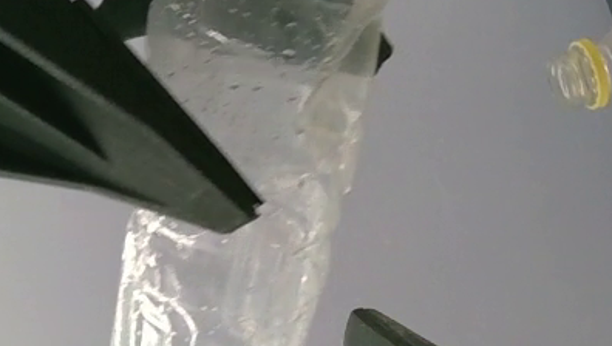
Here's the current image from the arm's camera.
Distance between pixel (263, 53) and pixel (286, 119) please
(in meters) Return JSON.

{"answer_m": 0.016}

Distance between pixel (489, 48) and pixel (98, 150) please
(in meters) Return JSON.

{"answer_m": 0.647}

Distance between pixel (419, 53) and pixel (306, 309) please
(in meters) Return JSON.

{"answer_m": 0.596}

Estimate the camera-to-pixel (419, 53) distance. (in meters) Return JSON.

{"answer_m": 0.748}

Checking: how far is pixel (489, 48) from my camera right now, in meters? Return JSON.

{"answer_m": 0.738}

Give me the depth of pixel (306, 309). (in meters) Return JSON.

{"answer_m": 0.187}

